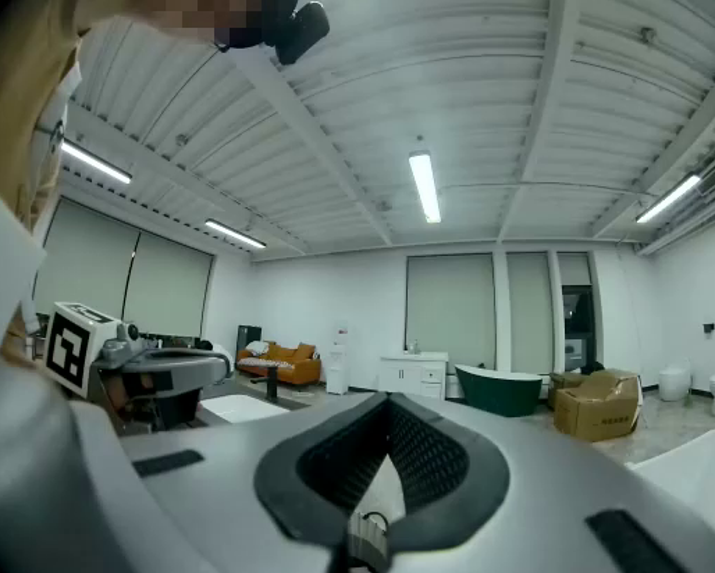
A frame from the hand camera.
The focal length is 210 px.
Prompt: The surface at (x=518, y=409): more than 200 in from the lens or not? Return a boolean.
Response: False

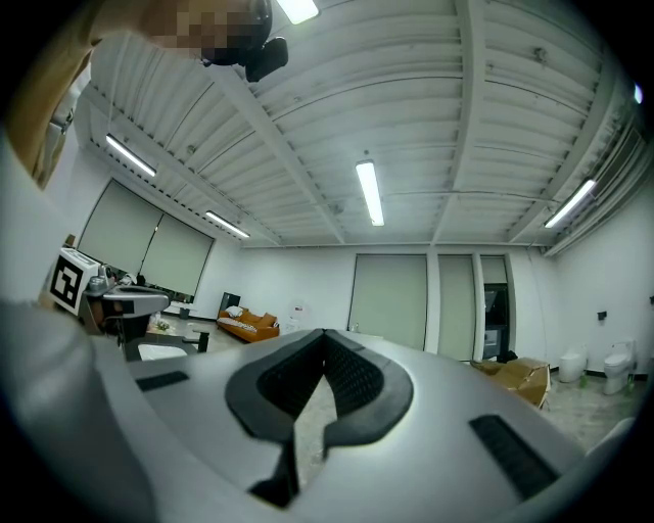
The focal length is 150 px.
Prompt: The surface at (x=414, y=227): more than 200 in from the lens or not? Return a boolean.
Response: False

